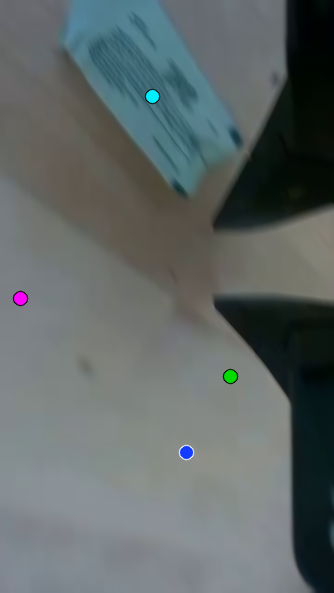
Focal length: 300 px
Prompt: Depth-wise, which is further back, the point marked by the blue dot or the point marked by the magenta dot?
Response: the point marked by the blue dot

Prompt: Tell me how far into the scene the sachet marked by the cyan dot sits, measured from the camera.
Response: 9.0 cm

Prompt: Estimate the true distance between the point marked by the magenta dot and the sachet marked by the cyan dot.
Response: 7.3 cm

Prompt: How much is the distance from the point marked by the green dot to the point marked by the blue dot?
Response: 3.6 cm

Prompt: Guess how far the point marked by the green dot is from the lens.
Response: 12.4 cm

